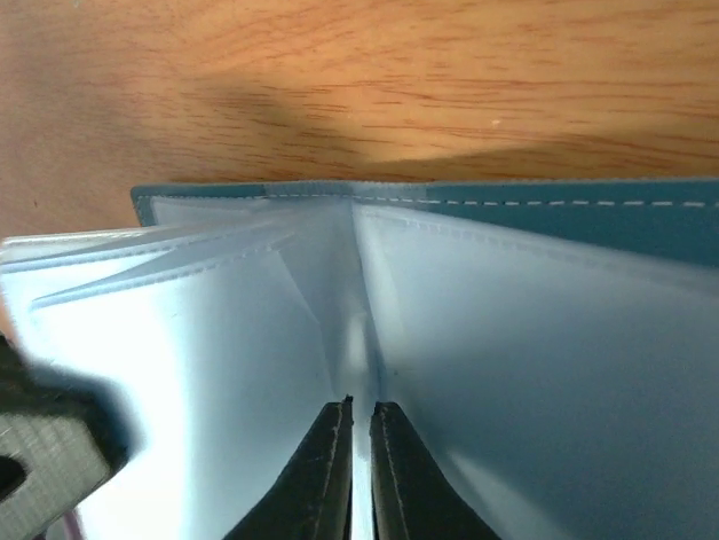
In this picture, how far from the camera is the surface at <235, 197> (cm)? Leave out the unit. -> 11.1
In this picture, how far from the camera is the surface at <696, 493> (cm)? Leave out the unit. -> 6.6
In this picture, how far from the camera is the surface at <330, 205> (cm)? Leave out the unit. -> 8.8
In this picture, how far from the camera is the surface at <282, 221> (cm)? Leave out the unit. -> 8.8
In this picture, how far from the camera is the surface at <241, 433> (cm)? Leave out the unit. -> 10.5
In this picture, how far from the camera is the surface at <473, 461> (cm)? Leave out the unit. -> 9.0
